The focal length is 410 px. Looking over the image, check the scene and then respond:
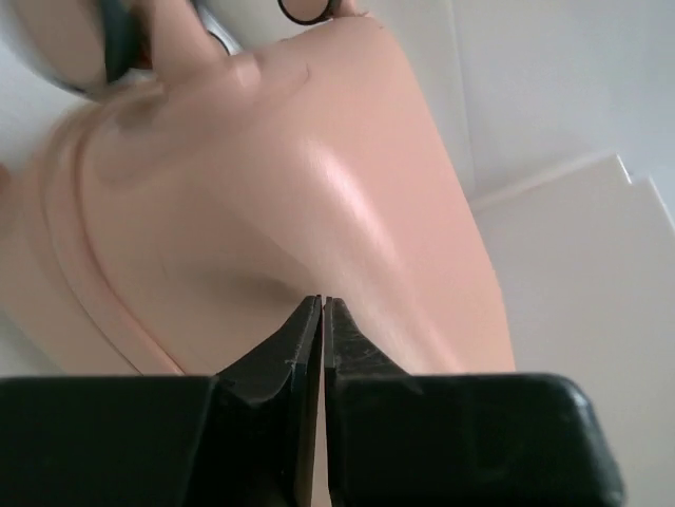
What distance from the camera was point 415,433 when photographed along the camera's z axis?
0.098 feet

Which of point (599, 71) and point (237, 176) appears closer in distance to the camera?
point (237, 176)

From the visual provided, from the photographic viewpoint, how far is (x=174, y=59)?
155 millimetres

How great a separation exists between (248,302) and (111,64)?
106 mm

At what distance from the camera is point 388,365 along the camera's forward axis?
8.3 centimetres

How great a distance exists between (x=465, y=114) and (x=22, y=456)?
0.865m

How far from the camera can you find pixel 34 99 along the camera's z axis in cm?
29.3

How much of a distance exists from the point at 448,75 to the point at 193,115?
0.659 meters

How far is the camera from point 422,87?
0.728 m

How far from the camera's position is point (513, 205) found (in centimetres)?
100.9

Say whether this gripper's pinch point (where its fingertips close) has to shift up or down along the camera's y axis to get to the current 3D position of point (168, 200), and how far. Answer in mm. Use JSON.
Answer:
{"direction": "up", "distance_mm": 39}

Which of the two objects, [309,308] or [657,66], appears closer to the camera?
[309,308]

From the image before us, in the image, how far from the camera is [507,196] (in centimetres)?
102.0

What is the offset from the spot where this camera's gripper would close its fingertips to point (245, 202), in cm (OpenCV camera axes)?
(-3.1, -3.8, 1.9)

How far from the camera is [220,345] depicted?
0.192 m

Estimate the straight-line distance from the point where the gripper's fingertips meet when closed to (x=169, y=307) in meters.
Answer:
0.079

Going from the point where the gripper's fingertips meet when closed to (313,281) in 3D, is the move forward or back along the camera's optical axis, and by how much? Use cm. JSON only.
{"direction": "forward", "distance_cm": 3.2}

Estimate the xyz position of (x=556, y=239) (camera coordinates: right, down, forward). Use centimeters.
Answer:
(50.8, -3.8, 93.0)

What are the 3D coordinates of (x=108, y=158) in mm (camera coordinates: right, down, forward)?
(-93, -40, 168)

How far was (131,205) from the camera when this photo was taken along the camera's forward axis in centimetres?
17.0

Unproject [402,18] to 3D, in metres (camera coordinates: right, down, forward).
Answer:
(0.101, -0.356, 0.612)

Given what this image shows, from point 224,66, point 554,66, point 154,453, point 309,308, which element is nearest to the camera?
point 154,453

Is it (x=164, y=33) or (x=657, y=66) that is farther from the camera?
(x=657, y=66)

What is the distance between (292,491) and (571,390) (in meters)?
0.057

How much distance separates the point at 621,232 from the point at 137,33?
986 millimetres

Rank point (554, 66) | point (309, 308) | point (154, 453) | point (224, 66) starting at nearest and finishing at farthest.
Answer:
point (154, 453)
point (309, 308)
point (224, 66)
point (554, 66)

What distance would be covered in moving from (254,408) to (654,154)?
3.753 ft
